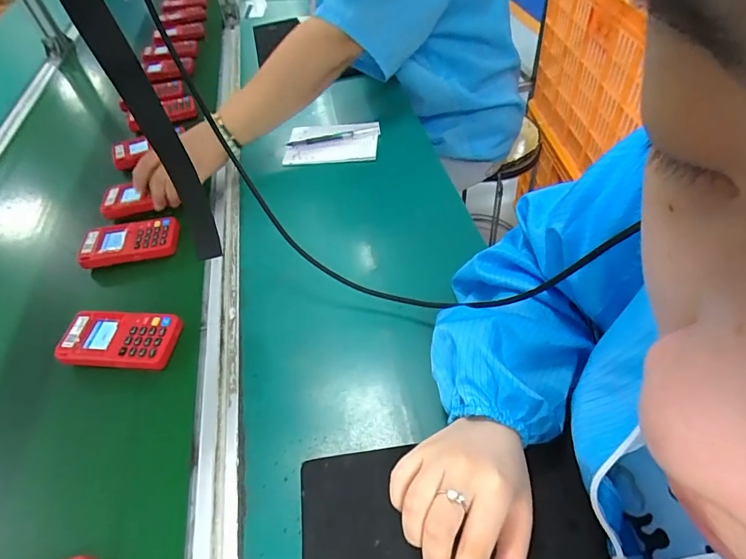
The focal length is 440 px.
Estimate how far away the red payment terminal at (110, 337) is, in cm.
48.0
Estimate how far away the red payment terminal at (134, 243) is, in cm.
58.6
